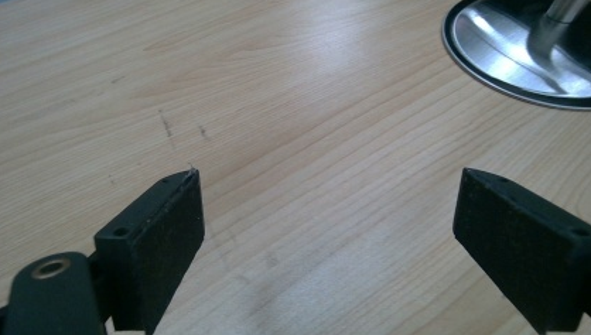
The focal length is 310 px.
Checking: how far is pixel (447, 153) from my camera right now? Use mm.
About 182 mm
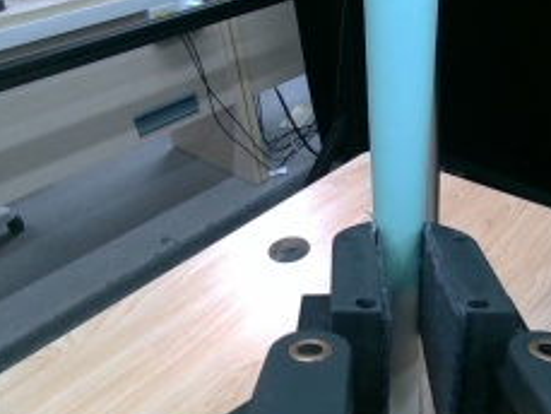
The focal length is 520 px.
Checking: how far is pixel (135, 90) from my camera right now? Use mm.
About 1505 mm
